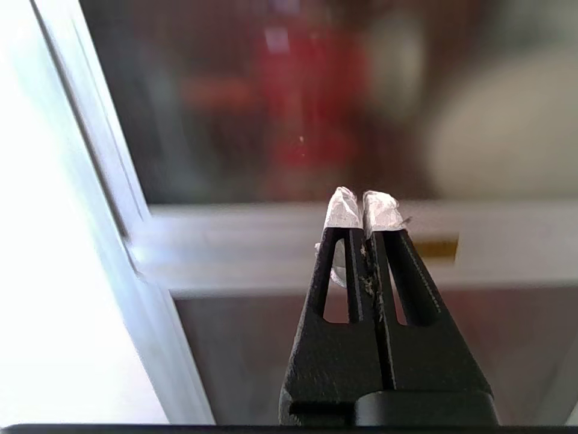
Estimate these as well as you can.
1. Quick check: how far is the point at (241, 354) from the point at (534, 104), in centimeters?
I'd say 44.0 centimeters.
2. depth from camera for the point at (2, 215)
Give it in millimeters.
That's 422 millimeters.
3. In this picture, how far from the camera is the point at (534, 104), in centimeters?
Approximately 32.5 centimeters.
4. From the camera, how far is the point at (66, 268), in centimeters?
About 45.7 centimeters from the camera.
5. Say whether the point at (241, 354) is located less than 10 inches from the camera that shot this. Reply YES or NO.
NO.
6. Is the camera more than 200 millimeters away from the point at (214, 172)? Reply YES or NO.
YES.
